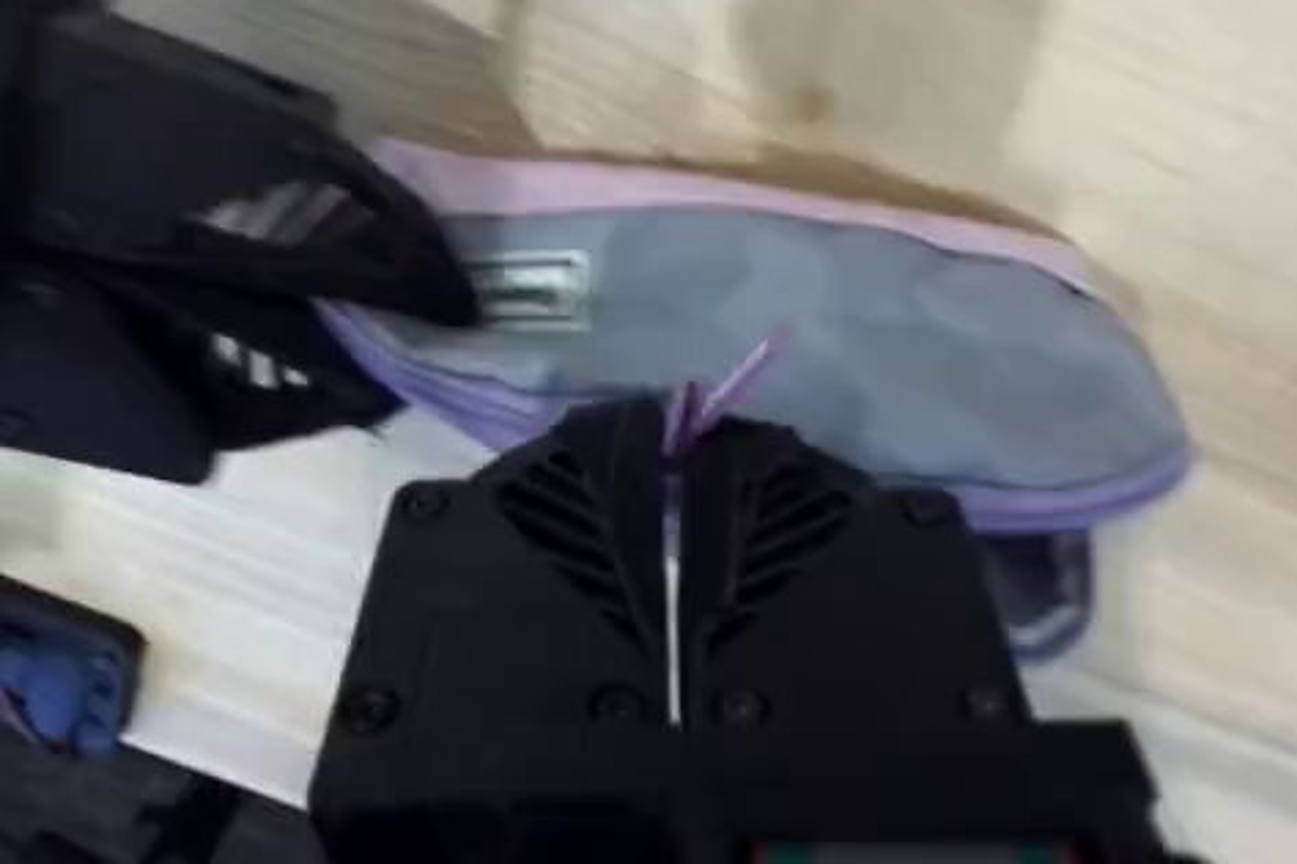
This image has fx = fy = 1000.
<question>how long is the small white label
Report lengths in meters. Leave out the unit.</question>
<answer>0.028</answer>
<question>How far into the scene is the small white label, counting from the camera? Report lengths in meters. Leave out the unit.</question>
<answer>0.251</answer>
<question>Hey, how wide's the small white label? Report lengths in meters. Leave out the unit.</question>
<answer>0.019</answer>
